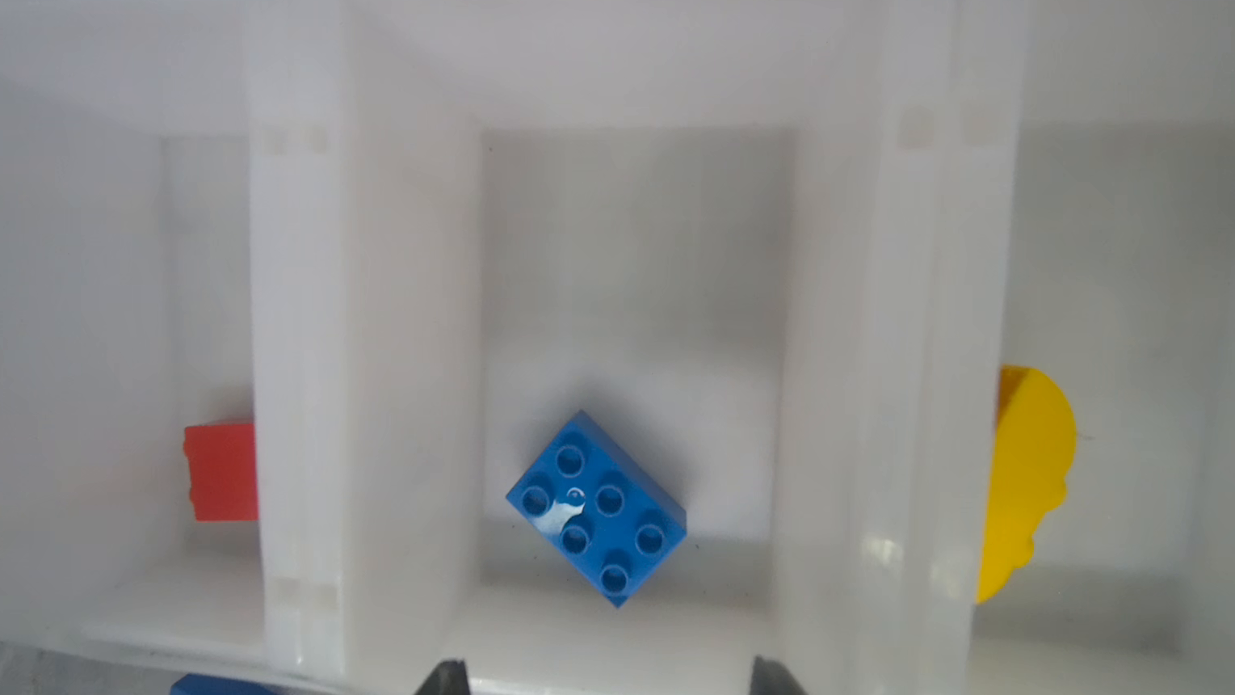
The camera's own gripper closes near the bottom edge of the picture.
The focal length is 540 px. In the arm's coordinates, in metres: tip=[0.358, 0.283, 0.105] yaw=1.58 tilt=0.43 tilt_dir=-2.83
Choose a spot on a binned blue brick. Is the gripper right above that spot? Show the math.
Binned blue brick: pixel (596, 507)
Where the gripper would land: (656, 551)
Gap right in the image ~ -0.018 m
Gap up in the image ~ 0.013 m
Image right, in the arm's axes = (cos(yaw), sin(yaw)) = (cos(1.58), sin(1.58)) = (-0.009, 1.000)
Image up, in the arm's axes = (-sin(yaw), cos(yaw)) = (-1.000, -0.009)
Move = gap right * image right + gap up * image up = -0.018 * (-0.009, 1.000) + 0.013 * (-1.000, -0.009) = (-0.013, -0.018) m
New position = tip + move = (0.358, 0.283) + (-0.013, -0.018) = (0.345, 0.265) m
Length of the move = sqrt((-0.013)**2 + (-0.018)**2) = 0.022 m
Lined up (within 0.02 m)? 0.022 >= 0.02, so no
